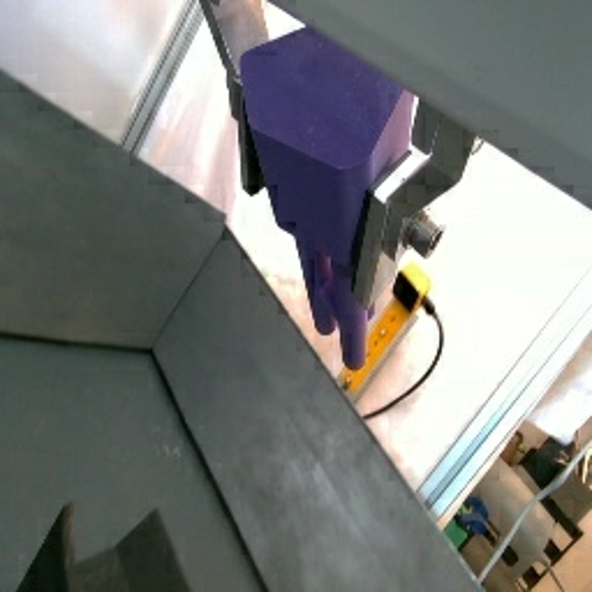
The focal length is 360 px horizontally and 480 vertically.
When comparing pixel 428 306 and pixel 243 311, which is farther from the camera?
pixel 243 311

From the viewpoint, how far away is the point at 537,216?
0.540 m

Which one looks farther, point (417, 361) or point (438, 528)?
point (417, 361)

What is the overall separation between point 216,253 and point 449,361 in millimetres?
411

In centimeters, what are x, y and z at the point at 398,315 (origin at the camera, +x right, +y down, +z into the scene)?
(17.0, 2.0, 56.0)

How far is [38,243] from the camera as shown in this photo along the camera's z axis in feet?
1.331

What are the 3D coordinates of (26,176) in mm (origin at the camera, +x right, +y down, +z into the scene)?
(-290, -101, 396)

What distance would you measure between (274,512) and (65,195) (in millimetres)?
383

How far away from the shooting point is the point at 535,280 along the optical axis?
1.716 ft

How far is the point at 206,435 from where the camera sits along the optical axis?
0.481 m

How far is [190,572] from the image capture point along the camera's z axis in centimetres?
36.3

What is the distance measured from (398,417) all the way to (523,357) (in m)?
0.190

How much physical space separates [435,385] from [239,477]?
0.317 meters

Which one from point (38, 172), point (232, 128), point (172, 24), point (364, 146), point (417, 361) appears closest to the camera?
point (364, 146)

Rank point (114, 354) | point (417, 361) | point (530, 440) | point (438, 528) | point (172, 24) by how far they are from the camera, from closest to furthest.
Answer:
point (438, 528)
point (114, 354)
point (417, 361)
point (172, 24)
point (530, 440)

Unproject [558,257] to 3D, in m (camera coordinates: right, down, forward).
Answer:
(0.388, -0.044, 0.516)

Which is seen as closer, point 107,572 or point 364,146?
point 364,146

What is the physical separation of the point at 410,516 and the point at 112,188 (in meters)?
0.507

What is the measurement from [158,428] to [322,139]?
42.5 cm

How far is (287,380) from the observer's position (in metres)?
0.536

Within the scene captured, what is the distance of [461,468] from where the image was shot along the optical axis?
505 millimetres

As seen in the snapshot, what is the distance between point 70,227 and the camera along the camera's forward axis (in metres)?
0.436

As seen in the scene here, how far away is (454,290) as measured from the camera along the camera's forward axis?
1.869 ft
